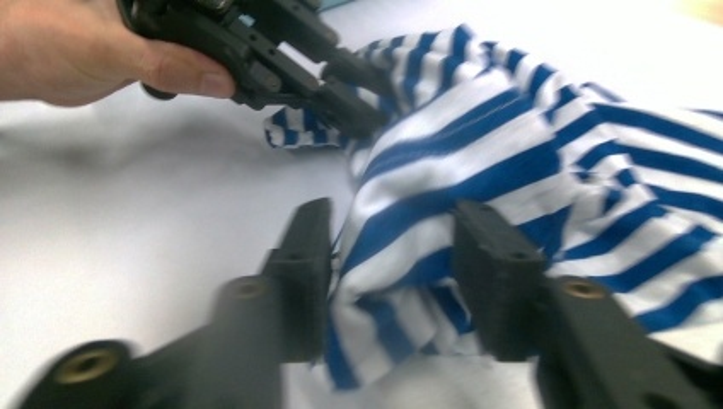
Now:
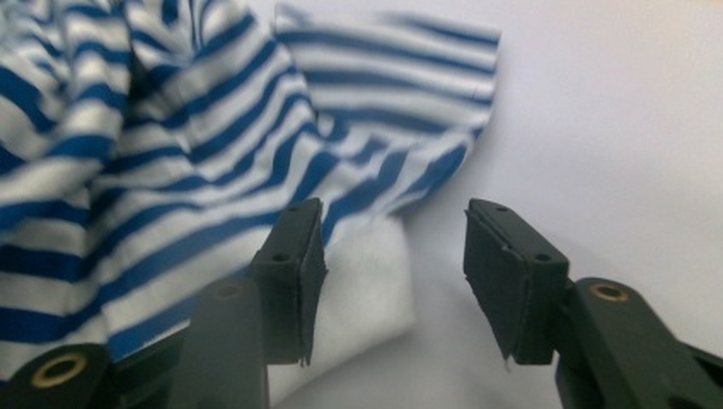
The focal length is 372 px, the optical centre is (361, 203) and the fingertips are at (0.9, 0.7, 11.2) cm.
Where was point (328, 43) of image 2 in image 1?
[649, 129]
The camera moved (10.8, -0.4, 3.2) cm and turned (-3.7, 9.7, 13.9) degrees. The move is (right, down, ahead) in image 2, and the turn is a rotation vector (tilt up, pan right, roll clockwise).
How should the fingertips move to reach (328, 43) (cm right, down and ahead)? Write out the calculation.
Same point in image 1: (649, 129)
Lens distortion: small
Without the rotation = (649, 129) rotated by (3.7, -9.7, -13.9) degrees = (538, 58)
Shift in x = 538 - 328 = 210 px
Pixels from centre = 538 - 361 = 177 px
Depth = (focal length * move right - pixels from centre * move ahead) / shift = (372 * 10.8 - 177 * 3.2) / 210 = (4017.6 - 566.4) / 210 = 3451.2 / 210 = 16.4 cm
Right of the camera = (x - centre x) * depth / focal length = (328 - 361) * 16.4 / 372 = -1.5 cm
Down from the camera = (y - centre y) * depth / focal length = (43 - 203) * 16.4 / 372 = -7.1 cm
Offset = (right, down, depth) - fingertips = (-1.5, -7.1, 16.4) - (0.9, 0.7, 11.2) = (-2.4, -7.8, 5.2) cm
Between the fingers? no
